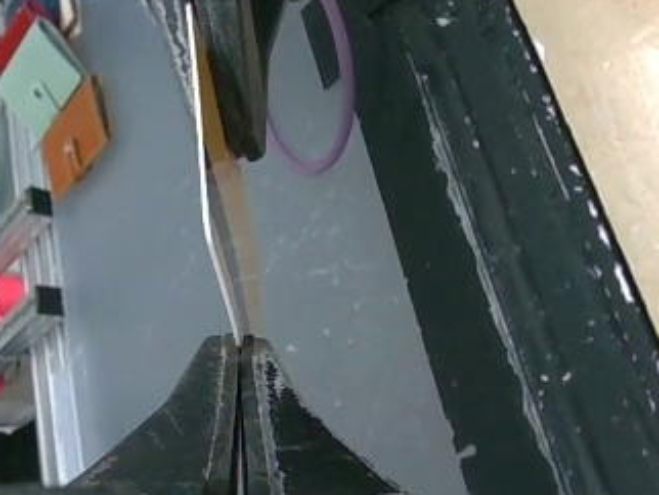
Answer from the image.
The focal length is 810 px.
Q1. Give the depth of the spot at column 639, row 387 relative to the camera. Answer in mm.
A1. 352 mm

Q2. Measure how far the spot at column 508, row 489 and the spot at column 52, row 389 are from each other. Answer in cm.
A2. 48.7 cm

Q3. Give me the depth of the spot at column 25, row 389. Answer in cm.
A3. 83.4 cm

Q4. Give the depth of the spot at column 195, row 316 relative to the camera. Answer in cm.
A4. 58.8 cm

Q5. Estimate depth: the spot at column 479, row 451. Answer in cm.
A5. 40.0 cm

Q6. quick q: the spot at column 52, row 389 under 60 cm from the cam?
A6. no

